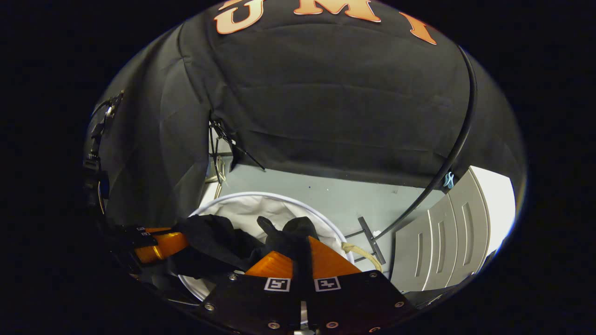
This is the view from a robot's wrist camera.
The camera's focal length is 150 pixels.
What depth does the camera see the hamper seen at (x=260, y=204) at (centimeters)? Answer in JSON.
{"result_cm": 38.3}
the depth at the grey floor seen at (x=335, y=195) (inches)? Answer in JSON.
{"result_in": 37.9}
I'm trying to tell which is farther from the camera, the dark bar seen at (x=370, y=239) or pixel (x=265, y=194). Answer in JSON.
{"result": "dark bar seen at (x=370, y=239)"}
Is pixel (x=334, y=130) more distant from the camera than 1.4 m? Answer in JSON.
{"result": false}
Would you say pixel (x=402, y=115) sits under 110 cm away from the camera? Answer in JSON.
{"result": true}
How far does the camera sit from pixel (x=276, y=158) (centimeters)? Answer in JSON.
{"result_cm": 106.1}
